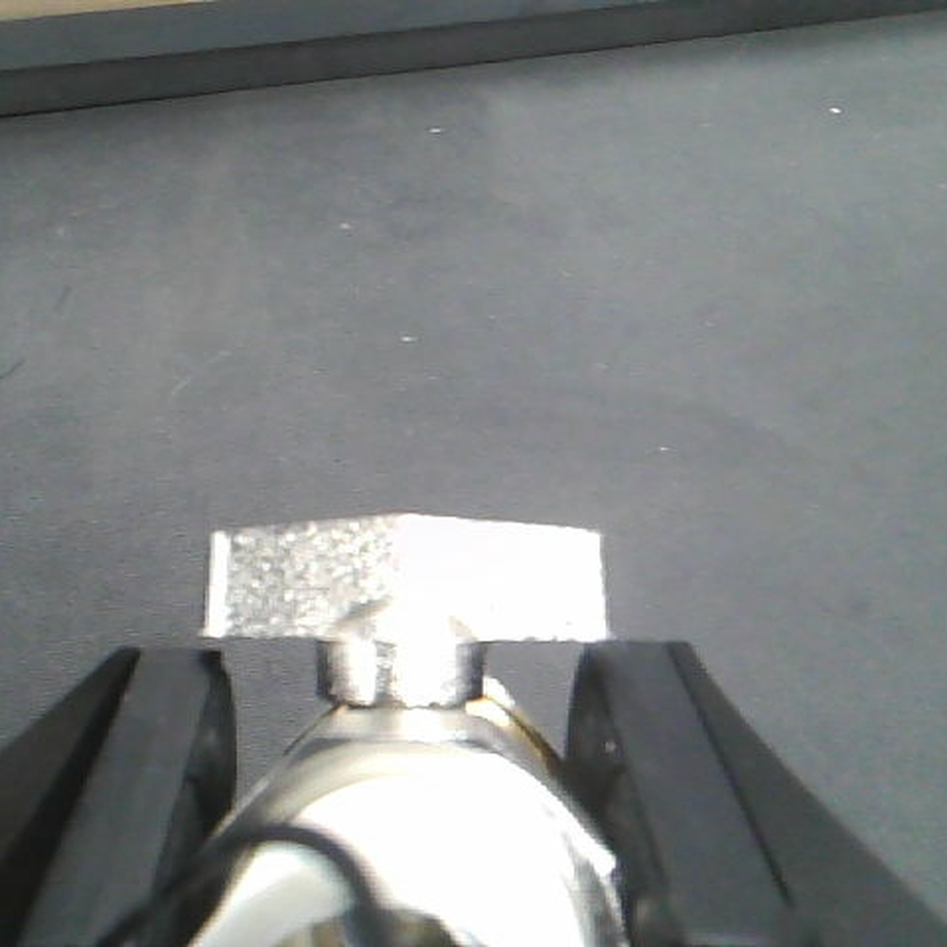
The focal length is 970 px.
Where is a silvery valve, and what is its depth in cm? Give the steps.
Location: (401, 596)
Opposite edges: (208, 610), (604, 610)
Apparent span = 604 − 208 = 396 px
Real span ≈ 5.0 cm
Depth = focal length × real span / apparent span = 970 × 5.0 / 396 = 12.2 cm
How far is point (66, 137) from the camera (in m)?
0.76
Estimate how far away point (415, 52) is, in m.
0.75
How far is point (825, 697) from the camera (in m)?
0.48
